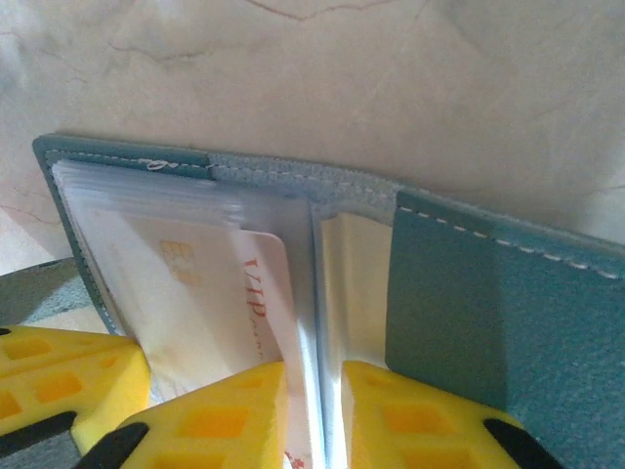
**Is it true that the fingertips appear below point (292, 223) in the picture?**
yes

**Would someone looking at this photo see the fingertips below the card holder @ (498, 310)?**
yes

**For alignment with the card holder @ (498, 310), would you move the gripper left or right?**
right

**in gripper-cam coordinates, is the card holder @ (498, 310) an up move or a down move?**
up

